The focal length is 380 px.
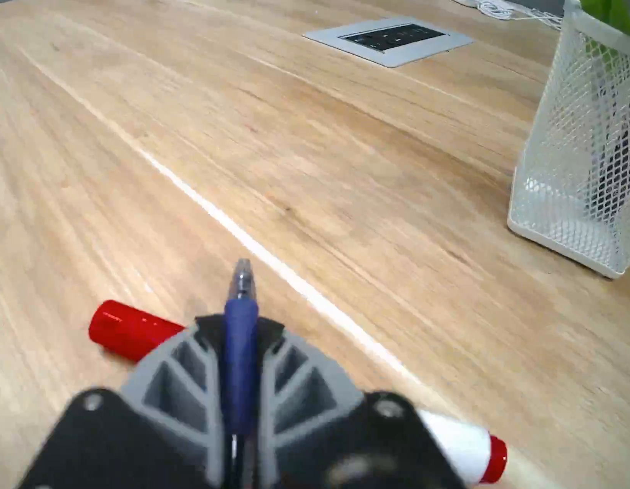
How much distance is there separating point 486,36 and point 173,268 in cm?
61.9

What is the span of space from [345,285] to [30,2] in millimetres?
669

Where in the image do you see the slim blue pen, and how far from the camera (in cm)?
(241, 340), 10.3 cm

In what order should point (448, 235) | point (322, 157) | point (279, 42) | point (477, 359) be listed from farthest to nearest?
1. point (279, 42)
2. point (322, 157)
3. point (448, 235)
4. point (477, 359)

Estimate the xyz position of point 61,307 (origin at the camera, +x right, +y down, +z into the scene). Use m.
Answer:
(-0.097, 0.026, 0.128)

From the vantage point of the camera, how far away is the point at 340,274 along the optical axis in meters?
0.167

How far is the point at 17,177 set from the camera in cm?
17.3

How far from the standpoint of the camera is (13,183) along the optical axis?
16.9cm

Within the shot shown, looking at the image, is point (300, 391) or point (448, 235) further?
point (448, 235)

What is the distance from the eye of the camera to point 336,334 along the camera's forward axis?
5.74 inches

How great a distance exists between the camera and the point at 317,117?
0.268 meters

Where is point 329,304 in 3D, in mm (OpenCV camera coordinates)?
(7, 24, 155)

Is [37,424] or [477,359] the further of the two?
[477,359]

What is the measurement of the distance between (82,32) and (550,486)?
52.2 cm

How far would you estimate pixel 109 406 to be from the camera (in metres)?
0.069

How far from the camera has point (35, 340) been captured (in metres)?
0.116

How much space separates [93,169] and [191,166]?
56 mm

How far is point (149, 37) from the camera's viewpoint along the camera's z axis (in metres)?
0.357
